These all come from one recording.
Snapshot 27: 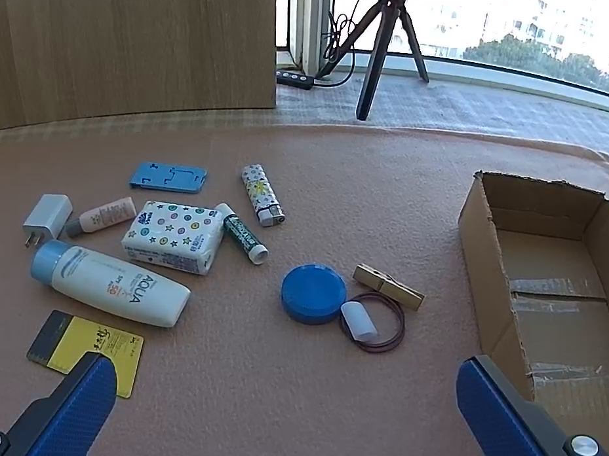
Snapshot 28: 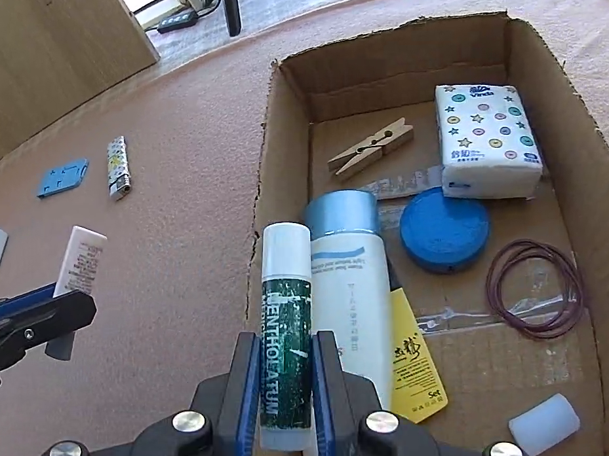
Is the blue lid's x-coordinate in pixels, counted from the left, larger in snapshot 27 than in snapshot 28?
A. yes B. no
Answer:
B
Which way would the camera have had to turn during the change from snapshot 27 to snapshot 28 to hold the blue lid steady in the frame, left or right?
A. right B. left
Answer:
A
